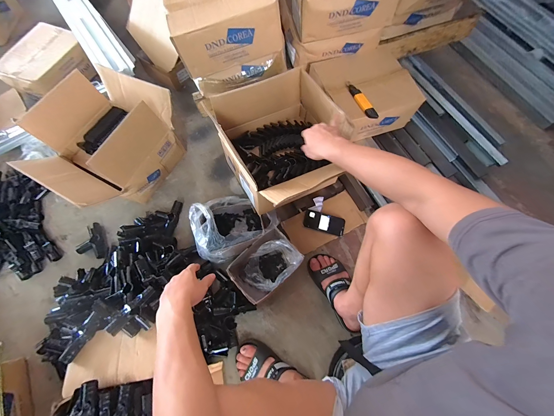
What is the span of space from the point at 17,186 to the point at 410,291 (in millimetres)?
1363

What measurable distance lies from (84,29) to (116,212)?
0.823m

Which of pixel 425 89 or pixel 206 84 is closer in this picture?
pixel 206 84

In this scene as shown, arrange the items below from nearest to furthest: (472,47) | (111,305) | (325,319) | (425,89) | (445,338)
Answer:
(445,338), (111,305), (325,319), (425,89), (472,47)

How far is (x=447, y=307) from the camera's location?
1.334 feet

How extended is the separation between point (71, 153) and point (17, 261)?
0.410m

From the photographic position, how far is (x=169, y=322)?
1.218 feet

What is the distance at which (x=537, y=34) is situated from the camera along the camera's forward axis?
1201 millimetres

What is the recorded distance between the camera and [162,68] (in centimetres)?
109.9

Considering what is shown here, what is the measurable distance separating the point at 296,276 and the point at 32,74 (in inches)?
54.42

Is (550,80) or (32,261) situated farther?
(550,80)

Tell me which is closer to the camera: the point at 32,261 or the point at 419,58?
the point at 32,261

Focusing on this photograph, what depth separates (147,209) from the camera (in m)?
0.913

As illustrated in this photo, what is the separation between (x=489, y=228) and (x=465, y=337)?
296 mm

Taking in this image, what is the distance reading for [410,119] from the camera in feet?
3.009

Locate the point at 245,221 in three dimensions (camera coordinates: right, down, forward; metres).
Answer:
(-0.115, 0.049, 0.875)

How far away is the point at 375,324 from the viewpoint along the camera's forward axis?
19.44 inches

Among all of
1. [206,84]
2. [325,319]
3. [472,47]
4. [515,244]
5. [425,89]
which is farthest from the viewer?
[472,47]

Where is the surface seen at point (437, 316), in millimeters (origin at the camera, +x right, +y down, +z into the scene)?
(274, 186, 409)

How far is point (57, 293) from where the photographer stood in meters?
0.729

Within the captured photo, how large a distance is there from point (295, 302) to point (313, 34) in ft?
2.858

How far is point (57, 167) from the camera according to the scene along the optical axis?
800mm

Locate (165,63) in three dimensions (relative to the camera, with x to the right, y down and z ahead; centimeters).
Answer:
(-50.9, -65.7, 108.8)
